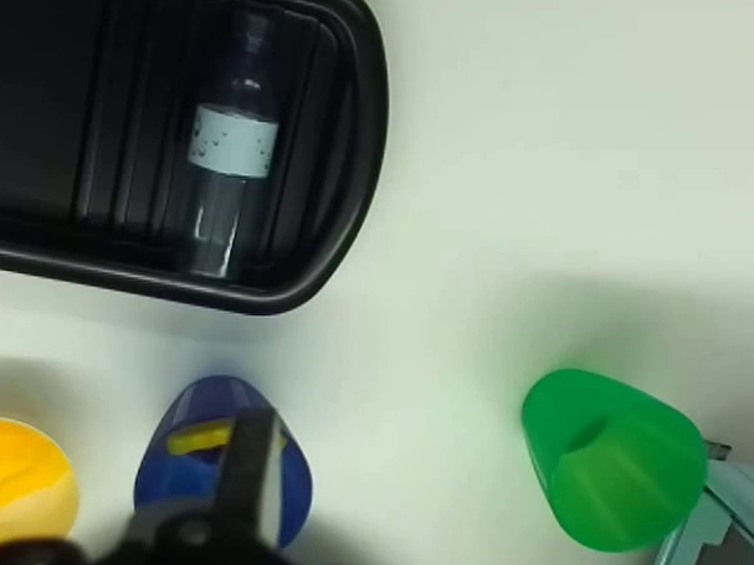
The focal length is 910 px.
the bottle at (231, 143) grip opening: 3.5 cm
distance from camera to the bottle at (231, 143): 38.9 cm
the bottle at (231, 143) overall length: 11.8 cm
